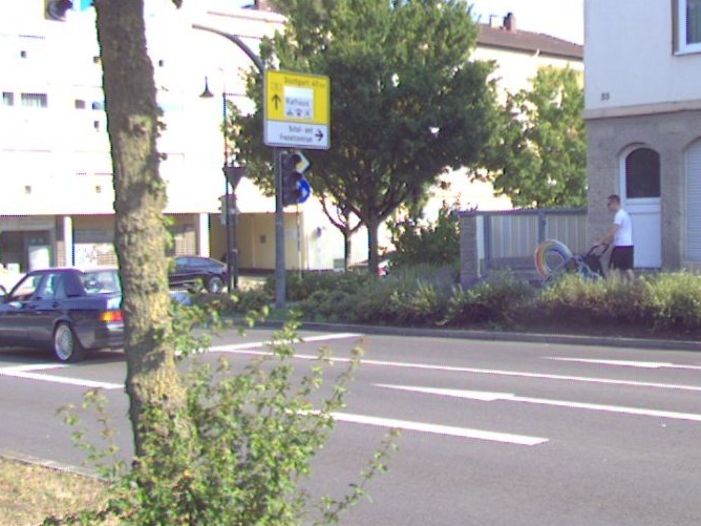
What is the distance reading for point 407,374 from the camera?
1327 centimetres

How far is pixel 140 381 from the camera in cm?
1336

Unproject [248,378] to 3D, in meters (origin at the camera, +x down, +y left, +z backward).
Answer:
(1.41, 1.25, -13.35)

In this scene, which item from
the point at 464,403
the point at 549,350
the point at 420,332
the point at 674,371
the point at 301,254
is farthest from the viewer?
the point at 301,254

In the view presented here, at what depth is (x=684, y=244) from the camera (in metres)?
18.5

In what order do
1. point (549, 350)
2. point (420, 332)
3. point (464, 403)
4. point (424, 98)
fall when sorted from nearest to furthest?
point (464, 403) → point (549, 350) → point (420, 332) → point (424, 98)

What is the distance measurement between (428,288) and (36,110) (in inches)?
1233

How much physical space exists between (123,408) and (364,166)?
66.8ft

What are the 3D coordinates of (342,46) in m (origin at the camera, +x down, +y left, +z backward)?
(-5.09, 0.13, -25.44)

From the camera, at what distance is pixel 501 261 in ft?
72.8

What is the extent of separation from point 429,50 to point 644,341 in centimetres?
1468

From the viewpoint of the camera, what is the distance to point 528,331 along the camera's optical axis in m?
17.1

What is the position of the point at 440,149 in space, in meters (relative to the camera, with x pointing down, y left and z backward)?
(-2.81, -2.32, -26.56)

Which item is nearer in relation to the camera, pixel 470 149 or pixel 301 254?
pixel 470 149

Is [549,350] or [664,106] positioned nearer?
[549,350]

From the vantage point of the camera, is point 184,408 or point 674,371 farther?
point 674,371

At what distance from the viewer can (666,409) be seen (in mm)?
9646

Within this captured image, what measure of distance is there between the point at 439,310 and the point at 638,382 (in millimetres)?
6903

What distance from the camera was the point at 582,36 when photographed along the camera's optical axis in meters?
19.6

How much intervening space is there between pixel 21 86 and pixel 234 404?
37468 millimetres

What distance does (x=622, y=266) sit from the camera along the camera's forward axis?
702 inches

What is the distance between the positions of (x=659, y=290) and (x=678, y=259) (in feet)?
10.5

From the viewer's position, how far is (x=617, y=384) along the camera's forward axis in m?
11.6
